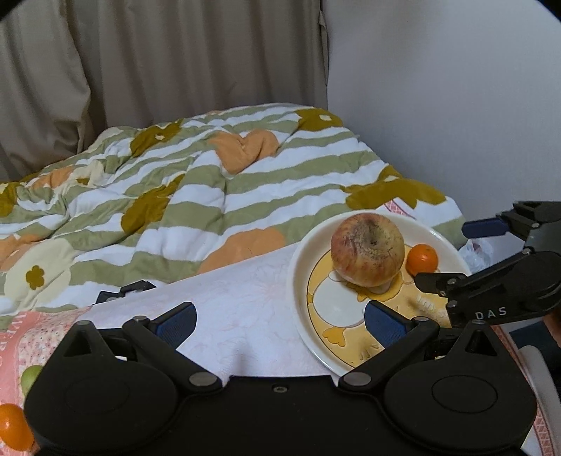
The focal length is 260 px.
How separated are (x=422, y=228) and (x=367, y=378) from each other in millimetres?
264

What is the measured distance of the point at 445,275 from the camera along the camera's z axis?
0.172 m

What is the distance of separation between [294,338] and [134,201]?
0.617 metres

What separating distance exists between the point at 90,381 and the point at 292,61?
142.0 centimetres

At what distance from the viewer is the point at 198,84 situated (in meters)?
1.028

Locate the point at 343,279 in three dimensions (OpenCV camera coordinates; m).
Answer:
(0.066, 0.036, 0.266)

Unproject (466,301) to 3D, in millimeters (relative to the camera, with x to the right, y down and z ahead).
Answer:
(126, 38, 141)

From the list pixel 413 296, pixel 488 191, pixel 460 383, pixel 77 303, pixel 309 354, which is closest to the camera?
pixel 460 383

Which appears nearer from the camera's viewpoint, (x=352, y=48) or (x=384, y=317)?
(x=384, y=317)

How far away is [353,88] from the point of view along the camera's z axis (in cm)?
94.4

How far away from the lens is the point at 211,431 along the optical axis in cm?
4.3

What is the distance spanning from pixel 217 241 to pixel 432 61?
80.0 cm

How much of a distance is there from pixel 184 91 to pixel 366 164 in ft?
3.038

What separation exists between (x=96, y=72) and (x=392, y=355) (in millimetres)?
1325

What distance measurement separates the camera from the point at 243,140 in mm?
802

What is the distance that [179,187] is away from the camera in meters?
0.623

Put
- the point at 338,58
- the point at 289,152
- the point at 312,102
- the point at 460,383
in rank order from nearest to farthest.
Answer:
the point at 460,383 → the point at 289,152 → the point at 338,58 → the point at 312,102

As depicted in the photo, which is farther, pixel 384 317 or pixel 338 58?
pixel 338 58

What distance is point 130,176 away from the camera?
736mm

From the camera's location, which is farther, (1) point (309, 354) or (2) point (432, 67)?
(2) point (432, 67)

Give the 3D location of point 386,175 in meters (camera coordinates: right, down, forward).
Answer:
(0.273, -0.179, 0.620)

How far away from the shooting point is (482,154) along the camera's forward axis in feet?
1.726

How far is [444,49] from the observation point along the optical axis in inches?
18.64
